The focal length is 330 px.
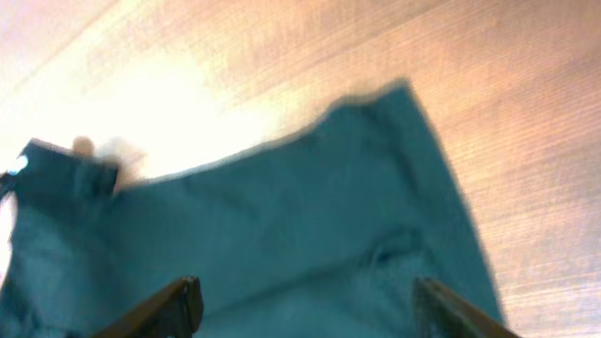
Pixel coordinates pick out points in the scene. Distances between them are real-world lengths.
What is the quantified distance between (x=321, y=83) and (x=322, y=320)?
0.670 feet

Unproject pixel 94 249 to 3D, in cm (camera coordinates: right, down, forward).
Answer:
(-25.0, 9.8, 40.4)

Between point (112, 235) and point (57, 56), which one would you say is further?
point (57, 56)

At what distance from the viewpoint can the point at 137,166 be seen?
389mm

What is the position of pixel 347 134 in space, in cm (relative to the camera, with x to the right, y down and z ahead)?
(4.0, -3.0, 28.2)

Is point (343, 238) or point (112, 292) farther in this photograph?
point (112, 292)

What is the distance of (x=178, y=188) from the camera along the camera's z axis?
0.358 m

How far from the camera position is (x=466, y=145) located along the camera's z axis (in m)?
0.241

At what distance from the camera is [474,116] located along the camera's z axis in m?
0.241

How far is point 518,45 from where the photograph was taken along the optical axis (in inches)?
9.20

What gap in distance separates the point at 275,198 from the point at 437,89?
0.165 m

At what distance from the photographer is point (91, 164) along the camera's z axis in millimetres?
403

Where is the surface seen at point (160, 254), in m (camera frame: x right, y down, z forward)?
(-0.150, 0.092, 0.357)

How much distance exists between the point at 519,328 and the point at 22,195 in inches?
21.70

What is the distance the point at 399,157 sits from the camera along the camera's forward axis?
26.1 cm

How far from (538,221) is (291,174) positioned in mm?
189

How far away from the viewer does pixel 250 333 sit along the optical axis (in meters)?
0.300

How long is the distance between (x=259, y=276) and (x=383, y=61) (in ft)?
0.716

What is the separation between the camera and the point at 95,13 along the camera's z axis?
0.456 metres

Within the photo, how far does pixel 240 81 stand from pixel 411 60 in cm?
16.7

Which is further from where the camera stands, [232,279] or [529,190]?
[232,279]

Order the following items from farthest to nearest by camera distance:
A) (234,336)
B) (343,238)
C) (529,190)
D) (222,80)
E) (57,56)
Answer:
(57,56) → (222,80) → (234,336) → (343,238) → (529,190)

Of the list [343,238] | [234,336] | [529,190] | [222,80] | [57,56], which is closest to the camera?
[529,190]
